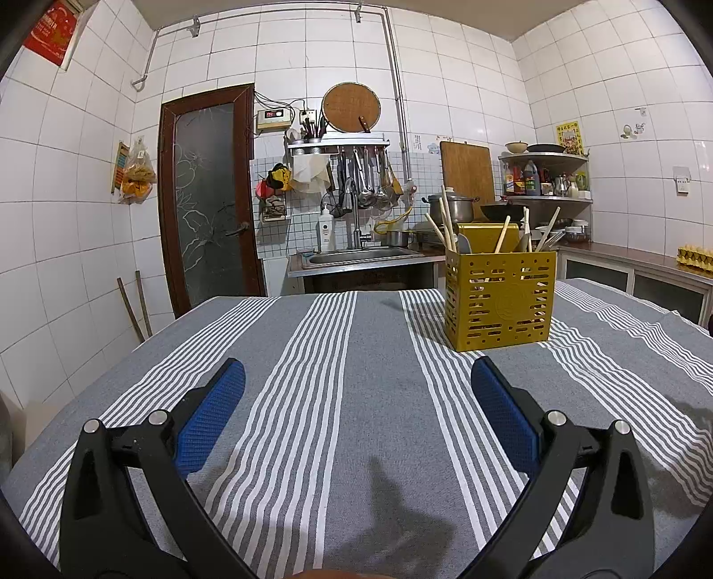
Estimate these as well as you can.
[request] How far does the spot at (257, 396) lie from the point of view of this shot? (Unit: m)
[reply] 0.261 m
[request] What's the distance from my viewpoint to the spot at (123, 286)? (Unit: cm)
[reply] 121.1 cm
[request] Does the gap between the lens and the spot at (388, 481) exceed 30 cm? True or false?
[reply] False
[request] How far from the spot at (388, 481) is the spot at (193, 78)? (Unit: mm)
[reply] 2114 mm
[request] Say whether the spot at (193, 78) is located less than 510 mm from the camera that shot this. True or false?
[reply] False
